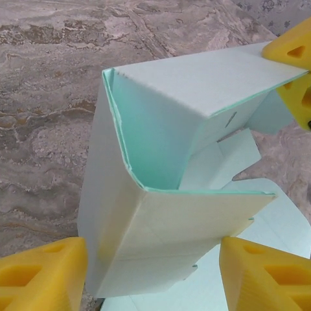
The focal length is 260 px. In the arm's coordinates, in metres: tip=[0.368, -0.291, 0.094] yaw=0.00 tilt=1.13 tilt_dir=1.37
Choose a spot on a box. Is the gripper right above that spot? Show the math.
Box: at (166, 130)
Going straight down, the gripper lands at: (153, 251)
Error right in the image ≈ -0.013 m, after correcting for the viewing angle (in raw pixels, the point is right of the landing spot)
Error up in the image ≈ 0.019 m
Image right, in the arm's axes = (cos(yaw), sin(yaw)) = (cos(0.00), sin(0.00)) = (1.000, 0.000)
Image up, in the arm's axes = (-sin(yaw), cos(yaw)) = (0.000, 1.000)
Move = error right × image right + error up × image up = -0.013 × (1.000, 0.000) + 0.019 × (0.000, 1.000) = (-0.013, 0.019) m
Target = tip + move = (0.368, -0.291) + (-0.013, 0.019) = (0.355, -0.272) m
Distance to move = √((-0.013)² + 0.019²) = 0.023 m
Lined up (within 0.02 m)? 0.023 ≥ 0.02, so no
